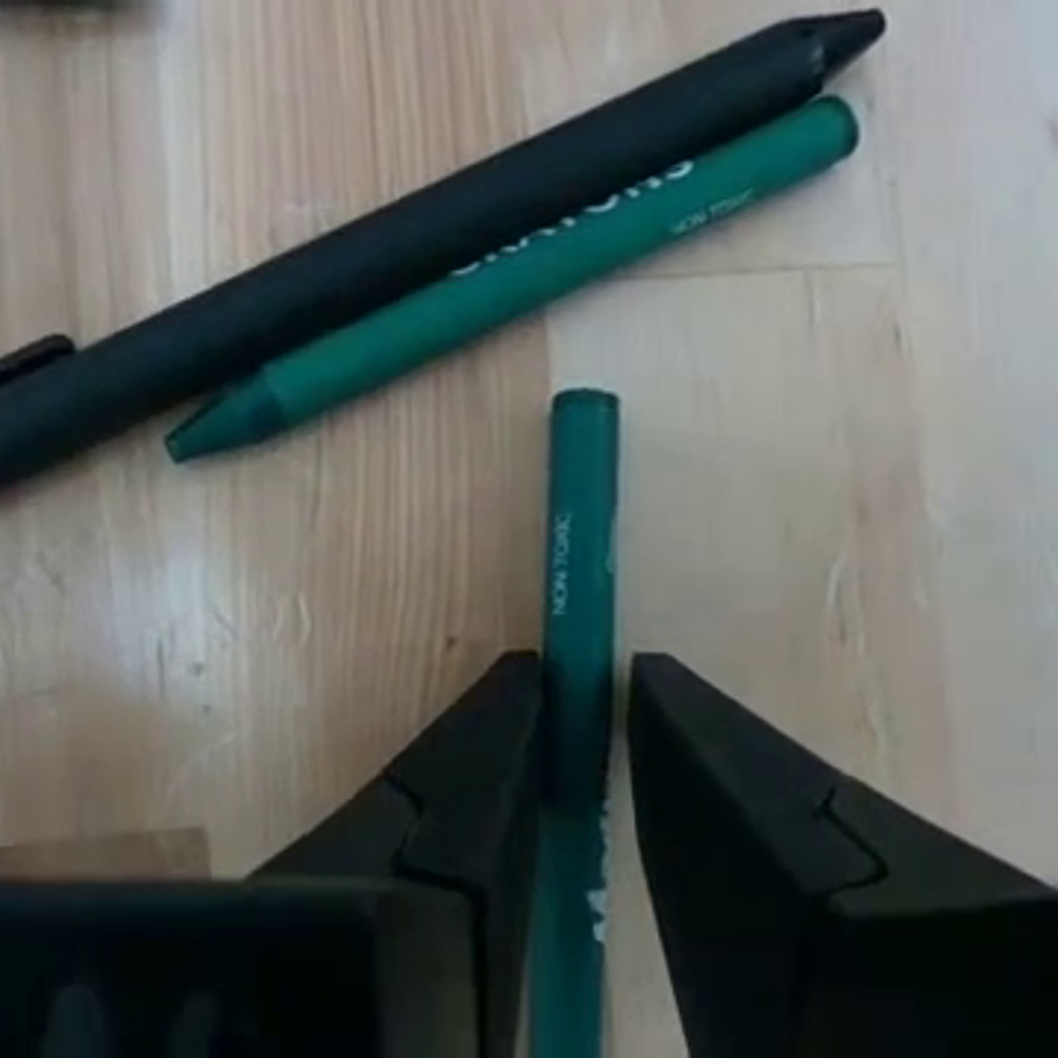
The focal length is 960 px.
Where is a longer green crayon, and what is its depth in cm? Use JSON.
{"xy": [706, 189], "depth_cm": 9.4}
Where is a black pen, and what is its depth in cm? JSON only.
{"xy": [45, 401], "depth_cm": 9.0}
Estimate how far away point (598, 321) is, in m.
0.10
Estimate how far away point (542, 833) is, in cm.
8.9
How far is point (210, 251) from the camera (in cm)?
9.4
